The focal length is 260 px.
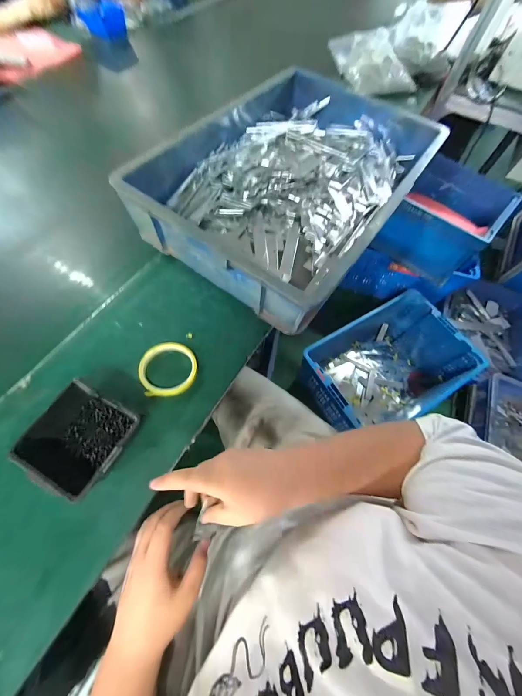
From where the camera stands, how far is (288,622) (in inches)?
8.86

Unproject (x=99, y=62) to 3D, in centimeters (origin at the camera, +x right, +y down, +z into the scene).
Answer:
(-55.7, -98.1, 88.5)

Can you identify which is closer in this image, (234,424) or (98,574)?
(98,574)

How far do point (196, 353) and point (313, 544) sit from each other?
31.9cm

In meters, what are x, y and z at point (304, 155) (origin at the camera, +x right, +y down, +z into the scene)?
(0.095, -0.420, 0.561)

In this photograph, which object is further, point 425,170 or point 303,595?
point 425,170

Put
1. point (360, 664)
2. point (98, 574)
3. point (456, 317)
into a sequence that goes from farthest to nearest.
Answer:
point (456, 317), point (98, 574), point (360, 664)

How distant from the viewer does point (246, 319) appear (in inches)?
19.16

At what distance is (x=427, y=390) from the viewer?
1.198 metres

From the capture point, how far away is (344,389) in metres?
1.187

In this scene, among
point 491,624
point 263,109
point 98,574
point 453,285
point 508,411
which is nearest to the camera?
point 491,624

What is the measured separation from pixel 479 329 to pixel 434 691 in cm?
157.7

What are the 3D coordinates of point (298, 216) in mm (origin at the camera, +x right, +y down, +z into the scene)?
(86, -300, 587)

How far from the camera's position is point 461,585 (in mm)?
167

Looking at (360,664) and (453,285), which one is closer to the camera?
(360,664)

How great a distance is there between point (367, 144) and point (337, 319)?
2.916 ft

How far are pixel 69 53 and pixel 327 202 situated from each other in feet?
3.415

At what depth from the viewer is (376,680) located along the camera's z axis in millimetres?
159

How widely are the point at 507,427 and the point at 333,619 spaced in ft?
4.357

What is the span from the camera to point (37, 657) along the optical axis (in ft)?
0.992

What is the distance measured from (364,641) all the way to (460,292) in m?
1.734

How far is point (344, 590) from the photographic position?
209mm

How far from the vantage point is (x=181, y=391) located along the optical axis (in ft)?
1.391
